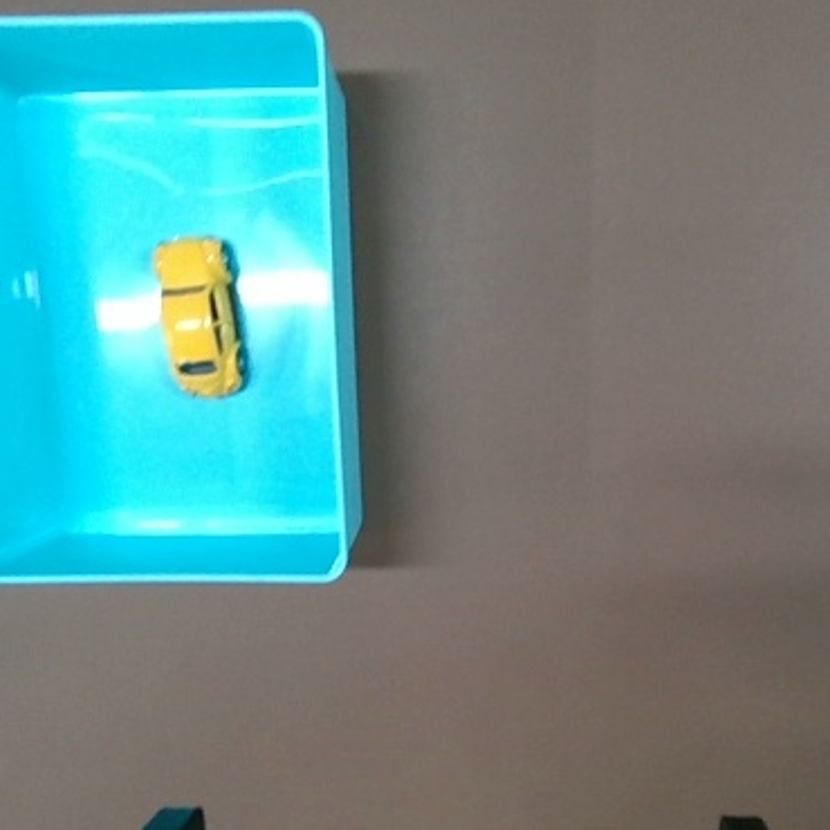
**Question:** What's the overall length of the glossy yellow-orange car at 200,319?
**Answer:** 4.0 inches.

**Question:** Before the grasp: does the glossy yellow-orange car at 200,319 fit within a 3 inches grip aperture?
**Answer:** Yes.

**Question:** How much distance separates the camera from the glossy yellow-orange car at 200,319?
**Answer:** 22.2 inches.

